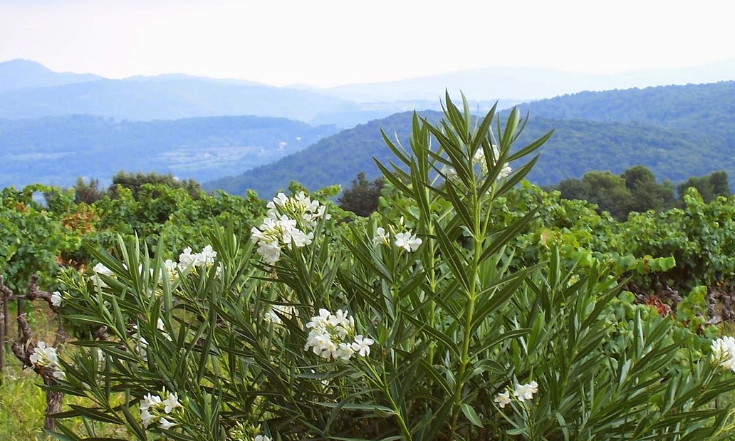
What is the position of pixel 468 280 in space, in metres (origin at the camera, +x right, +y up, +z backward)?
(0.15, -0.09, -1.02)

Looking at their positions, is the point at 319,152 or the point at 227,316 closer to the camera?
the point at 227,316

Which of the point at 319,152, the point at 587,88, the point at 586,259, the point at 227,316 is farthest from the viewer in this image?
the point at 587,88

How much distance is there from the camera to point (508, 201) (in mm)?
4730

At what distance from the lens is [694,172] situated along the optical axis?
4727 centimetres

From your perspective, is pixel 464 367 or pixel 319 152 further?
pixel 319 152

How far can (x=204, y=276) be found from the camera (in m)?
1.30

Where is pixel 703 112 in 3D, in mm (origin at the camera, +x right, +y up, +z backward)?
(29659, 9508, -60953)

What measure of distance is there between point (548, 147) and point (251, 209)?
38903 millimetres

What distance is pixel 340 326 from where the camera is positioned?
0.98m

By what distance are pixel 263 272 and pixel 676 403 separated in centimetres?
83

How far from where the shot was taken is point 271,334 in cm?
118

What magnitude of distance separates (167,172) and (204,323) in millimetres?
26919

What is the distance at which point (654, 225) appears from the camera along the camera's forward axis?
6.27 metres

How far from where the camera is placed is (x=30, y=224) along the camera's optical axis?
5730 millimetres

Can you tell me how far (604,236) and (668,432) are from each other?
436 cm

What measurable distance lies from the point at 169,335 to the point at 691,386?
90 centimetres

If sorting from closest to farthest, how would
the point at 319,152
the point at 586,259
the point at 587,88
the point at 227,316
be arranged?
the point at 227,316 < the point at 586,259 < the point at 319,152 < the point at 587,88

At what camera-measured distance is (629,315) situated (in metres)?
2.54

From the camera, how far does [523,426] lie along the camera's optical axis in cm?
108

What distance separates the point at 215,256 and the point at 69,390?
34 cm

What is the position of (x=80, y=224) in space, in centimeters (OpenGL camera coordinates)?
(-351, -5, -880)

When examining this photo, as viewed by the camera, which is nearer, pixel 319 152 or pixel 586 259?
pixel 586 259
